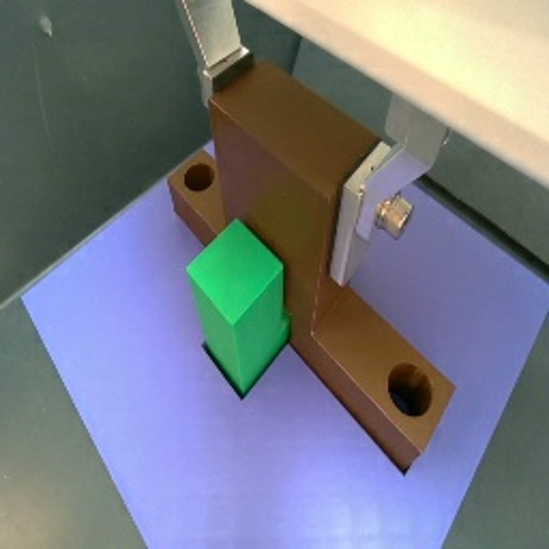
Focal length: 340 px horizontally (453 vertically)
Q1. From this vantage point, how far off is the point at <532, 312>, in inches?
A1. 7.6

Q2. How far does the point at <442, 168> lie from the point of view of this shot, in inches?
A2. 11.9

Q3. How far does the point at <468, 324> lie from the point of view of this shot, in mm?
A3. 190

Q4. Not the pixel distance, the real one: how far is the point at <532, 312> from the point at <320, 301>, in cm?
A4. 13.8

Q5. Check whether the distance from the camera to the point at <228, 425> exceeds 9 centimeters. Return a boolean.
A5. True

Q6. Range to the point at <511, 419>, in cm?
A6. 21.9

